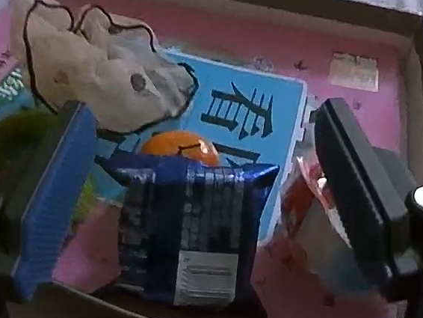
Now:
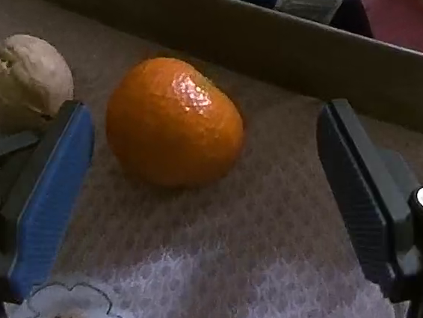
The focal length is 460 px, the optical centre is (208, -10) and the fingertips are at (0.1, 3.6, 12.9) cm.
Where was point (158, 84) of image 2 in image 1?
out of view
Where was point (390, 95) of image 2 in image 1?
out of view
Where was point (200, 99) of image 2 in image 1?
out of view
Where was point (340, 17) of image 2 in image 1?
[233, 308]
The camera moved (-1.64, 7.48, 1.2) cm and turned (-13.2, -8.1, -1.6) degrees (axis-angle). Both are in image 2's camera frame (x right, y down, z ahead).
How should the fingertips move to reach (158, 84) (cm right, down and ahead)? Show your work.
Same point in image 1: out of view, so can't triangulate
Depth by eye ≈ 12.3 cm
Right of the camera = (x - centre x) · depth / focal length = (158 - 208) · 12.3 / 460 = -1.3 cm
Down from the camera = (y - centre y) · depth / focal length = (84 - (-10)) · 12.3 / 460 = 2.5 cm
Offset = (right, down, depth) - fingertips = (-1.3, 2.5, 12.3) - (0.1, 3.6, 12.9) = (-1.4, -1.1, -0.6) cm
Between the fingers? maybe
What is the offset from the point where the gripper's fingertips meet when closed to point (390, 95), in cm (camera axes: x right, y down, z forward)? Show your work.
Same point in image 1: out of view, so can't triangulate
Depth by eye ≈ 13.5 cm
Right of the camera ≈ 5.8 cm
Down from the camera ≈ 3.3 cm
Offset = (right, down, depth) - fingertips = (5.8, 3.3, 13.5) - (0.1, 3.6, 12.9) = (5.7, -0.3, 0.6) cm
Between the fingers? no
